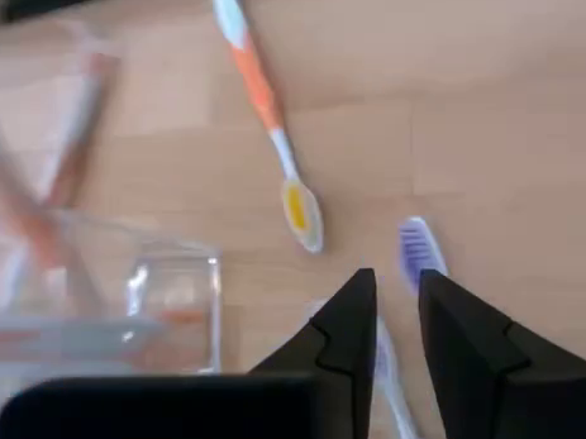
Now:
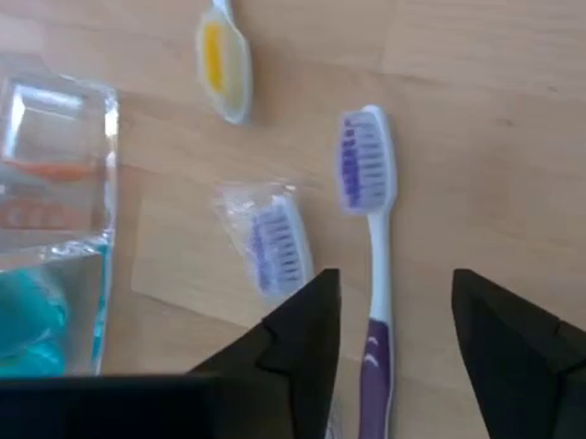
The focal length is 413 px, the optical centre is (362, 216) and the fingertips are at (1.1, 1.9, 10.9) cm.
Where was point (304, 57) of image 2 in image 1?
[356, 196]
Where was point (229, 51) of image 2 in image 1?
[305, 203]
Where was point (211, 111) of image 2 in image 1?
[296, 249]
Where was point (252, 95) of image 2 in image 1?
[324, 230]
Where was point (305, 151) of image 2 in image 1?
[371, 261]
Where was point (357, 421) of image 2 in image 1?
out of view
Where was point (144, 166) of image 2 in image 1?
[243, 303]
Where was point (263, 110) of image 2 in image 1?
[333, 239]
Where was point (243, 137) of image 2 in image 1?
[322, 262]
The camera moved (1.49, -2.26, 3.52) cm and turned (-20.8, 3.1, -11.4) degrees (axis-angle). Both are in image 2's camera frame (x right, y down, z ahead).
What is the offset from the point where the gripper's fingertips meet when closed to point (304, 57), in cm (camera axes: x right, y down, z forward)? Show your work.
Same point in image 1: (356, 196)
Lens distortion: small
Without the rotation = (356, 196) rotated by (20.8, -3.1, 11.4) degrees = (352, 33)
Shift in x = 352 - 304 = 48 px
Pixels from centre = 352 - 362 = -10 px
Depth = (focal length · move right - pixels from centre · move ahead) / shift = (413 · 1.49 - (-10) · 3.52) / 48 = (615.37 - (-35.2)) / 48 = 650.57 / 48 = 13.6 cm
Right of the camera = (x - centre x) · depth / focal length = (304 - 362) · 13.6 / 413 = -1.9 cm
Down from the camera = (y - centre y) · depth / focal length = (57 - 216) · 13.6 / 413 = -5.2 cm
Offset = (right, down, depth) - fingertips = (-1.9, -5.2, 13.6) - (1.1, 1.9, 10.9) = (-3.0, -7.1, 2.7) cm
Between the fingers? no
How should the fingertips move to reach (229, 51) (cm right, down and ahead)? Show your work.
Same point in image 1: (305, 203)
Lens distortion: small
Without the rotation = (305, 203) rotated by (20.8, -3.1, 11.4) degrees = (296, 29)
Shift in x = 296 - 229 = 67 px
Pixels from centre = 296 - 362 = -66 px
Depth = (focal length · move right - pixels from centre · move ahead) / shift = (413 · 1.49 - (-66) · 3.52) / 67 = (615.37 - (-232.32)) / 67 = 847.69 / 67 = 12.7 cm
Right of the camera = (x - centre x) · depth / focal length = (229 - 362) · 12.7 / 413 = -4.1 cm
Down from the camera = (y - centre y) · depth / focal length = (51 - 216) · 12.7 / 413 = -5.1 cm
Offset = (right, down, depth) - fingertips = (-4.1, -5.1, 12.7) - (1.1, 1.9, 10.9) = (-5.2, -7.0, 1.8) cm
Between the fingers? no
